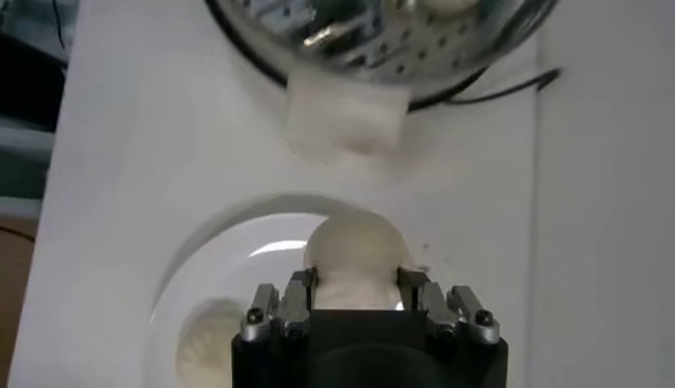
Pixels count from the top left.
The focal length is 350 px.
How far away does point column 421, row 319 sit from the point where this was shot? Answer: 157 mm
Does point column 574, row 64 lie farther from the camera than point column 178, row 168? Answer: yes
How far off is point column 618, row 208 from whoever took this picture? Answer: 401 mm
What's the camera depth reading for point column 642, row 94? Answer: 434 mm
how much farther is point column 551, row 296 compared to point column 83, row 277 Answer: 75 mm
